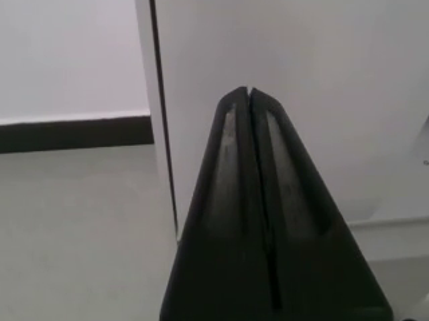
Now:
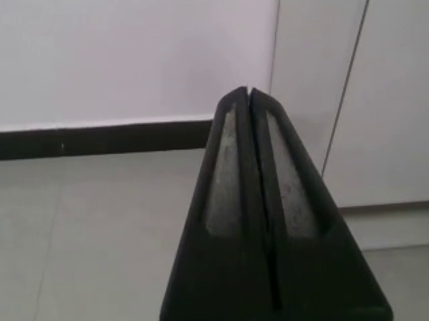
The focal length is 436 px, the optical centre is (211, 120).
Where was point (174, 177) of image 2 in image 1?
[65, 183]
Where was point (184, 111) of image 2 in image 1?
[73, 110]
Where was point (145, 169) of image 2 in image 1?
[34, 173]
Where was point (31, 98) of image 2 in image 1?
out of view
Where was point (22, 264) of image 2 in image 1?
out of view
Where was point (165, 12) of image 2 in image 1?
out of view
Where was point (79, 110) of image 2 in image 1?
out of view
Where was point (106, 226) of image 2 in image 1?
out of view
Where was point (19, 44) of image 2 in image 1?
out of view
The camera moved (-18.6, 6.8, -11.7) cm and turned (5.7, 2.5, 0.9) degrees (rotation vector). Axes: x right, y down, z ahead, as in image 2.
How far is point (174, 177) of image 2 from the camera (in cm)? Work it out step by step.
Match in image 1: (65, 183)
Lens distortion: small
Without the rotation = (65, 183) rotated by (-5.7, -2.5, -0.9) degrees = (42, 232)
Parallax in x = 42 − 174 = -132 px
Pixels from centre = 42 − 211 = -169 px
Depth = (focal length × move right − pixels from centre × move ahead) / parallax = (436 × (-18.6) − (-169) × (-11.7)) / (-132) = (-8109.6 − 1977.3) / (-132) = -10086.9 / (-132) = 76.4 cm
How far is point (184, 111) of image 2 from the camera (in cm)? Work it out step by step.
Match in image 1: (73, 110)
Lens distortion: small
Without the rotation = (73, 110) rotated by (-5.7, -2.5, -0.9) degrees = (52, 156)
Parallax in x = 52 − 184 = -132 px
Pixels from centre = 52 − 211 = -159 px
Depth = (focal length × move right − pixels from centre × move ahead) / parallax = (436 × (-18.6) − (-159) × (-11.7)) / (-132) = (-8109.6 − 1860.3) / (-132) = -9969.9 / (-132) = 75.5 cm
